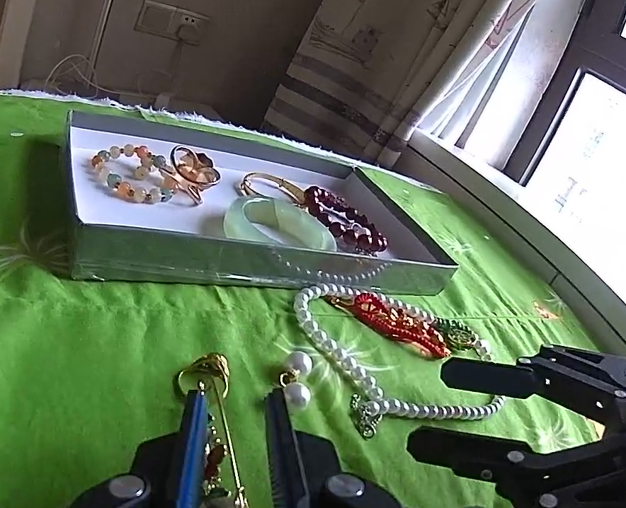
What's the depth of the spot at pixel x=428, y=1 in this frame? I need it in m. 0.81
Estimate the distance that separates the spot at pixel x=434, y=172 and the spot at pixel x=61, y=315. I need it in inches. 29
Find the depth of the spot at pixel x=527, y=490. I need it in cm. 14
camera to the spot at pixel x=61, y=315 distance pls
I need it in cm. 17
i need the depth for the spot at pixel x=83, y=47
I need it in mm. 872
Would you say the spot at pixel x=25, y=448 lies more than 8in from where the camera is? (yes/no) No.
